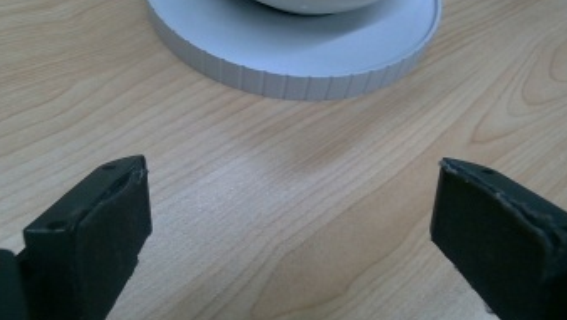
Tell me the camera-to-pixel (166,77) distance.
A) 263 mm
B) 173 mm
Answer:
B
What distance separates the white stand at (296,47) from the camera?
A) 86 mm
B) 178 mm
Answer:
B
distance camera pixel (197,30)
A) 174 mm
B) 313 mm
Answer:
A
